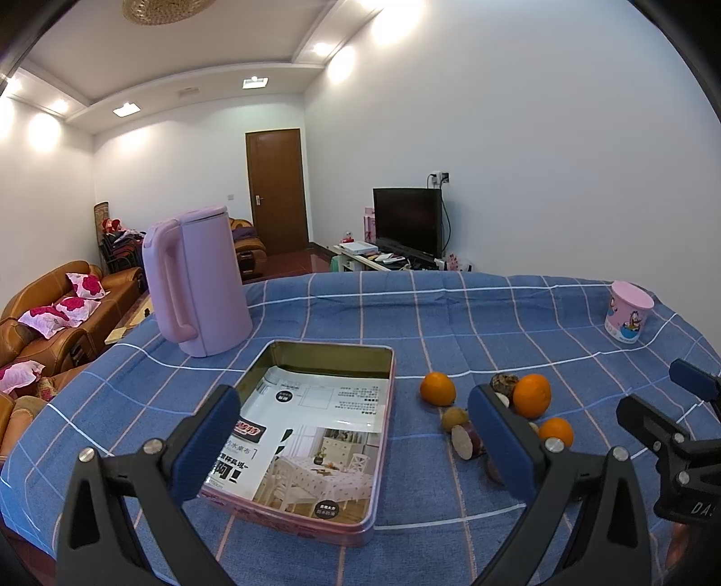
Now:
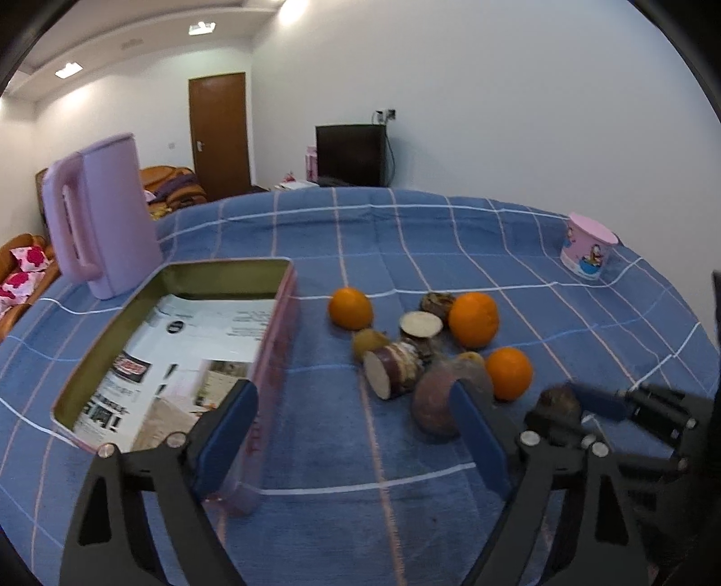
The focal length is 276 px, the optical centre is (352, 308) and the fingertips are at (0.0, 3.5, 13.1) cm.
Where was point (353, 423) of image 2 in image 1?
[443, 477]
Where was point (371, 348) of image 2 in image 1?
[458, 423]
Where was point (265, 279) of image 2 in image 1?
[367, 362]
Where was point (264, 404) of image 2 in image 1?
[381, 466]
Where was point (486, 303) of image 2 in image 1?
[542, 383]
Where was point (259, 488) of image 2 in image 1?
[374, 525]
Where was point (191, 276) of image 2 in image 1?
[294, 352]
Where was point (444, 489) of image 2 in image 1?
[507, 521]
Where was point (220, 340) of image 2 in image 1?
[329, 411]
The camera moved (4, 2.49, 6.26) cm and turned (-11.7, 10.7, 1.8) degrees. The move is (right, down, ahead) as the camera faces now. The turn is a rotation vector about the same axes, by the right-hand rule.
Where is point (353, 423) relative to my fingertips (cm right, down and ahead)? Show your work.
In image 1: (443, 477)
Lens distortion: too large to triangulate
Estimated depth ≈ 16.1 cm
Right of the camera ≈ 0.1 cm
Down from the camera ≈ 7.2 cm
From the fingertips = (right, down, depth) − fingertips = (0.1, 7.2, 16.1) − (0.0, 3.5, 13.1) = (0.1, 3.7, 3.0) cm
Between the fingers? no
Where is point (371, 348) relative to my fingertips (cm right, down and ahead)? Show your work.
In image 1: (458, 423)
Lens distortion: too large to triangulate
Estimated depth ≈ 19.2 cm
Right of the camera = (x − centre x) × depth / focal length = (371 − 352) × 19.2 / 276 = 1.3 cm
Down from the camera = (y − centre y) × depth / focal length = (348 − 308) × 19.2 / 276 = 2.8 cm
From the fingertips = (right, down, depth) − fingertips = (1.3, 2.8, 19.2) − (0.0, 3.5, 13.1) = (1.3, -0.7, 6.1) cm
Between the fingers? no
